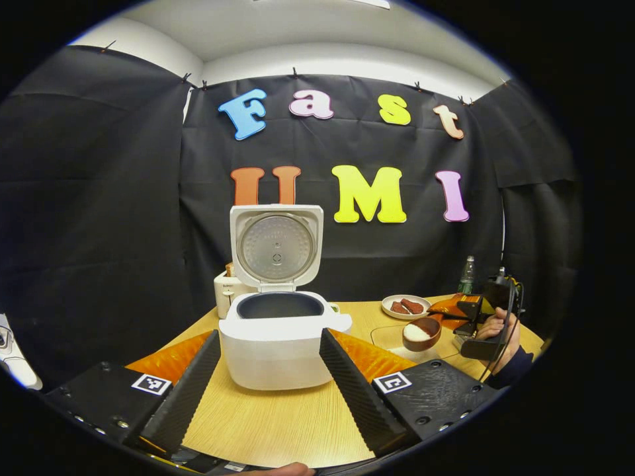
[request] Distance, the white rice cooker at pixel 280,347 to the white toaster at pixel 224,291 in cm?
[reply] 38.7 cm.
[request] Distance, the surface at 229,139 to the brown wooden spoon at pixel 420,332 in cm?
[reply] 110.1 cm.
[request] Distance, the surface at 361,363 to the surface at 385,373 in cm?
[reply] 1.6 cm.
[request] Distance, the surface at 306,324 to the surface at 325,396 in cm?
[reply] 19.0 cm.
